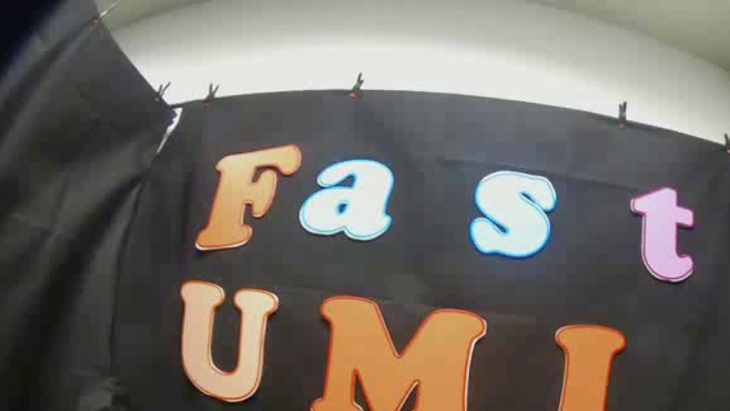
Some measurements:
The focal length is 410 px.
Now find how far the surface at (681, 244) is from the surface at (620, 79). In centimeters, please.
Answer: Close to 120.7 centimeters.
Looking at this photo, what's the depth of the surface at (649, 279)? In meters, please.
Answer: The surface at (649, 279) sits about 0.754 meters away.
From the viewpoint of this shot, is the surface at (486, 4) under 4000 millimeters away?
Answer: Yes
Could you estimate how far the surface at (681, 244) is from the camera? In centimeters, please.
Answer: It's roughly 78.0 centimeters from the lens.
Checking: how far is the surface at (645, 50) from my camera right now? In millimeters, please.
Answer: I'd say 1731 millimeters.
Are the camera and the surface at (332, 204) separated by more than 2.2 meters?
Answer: No
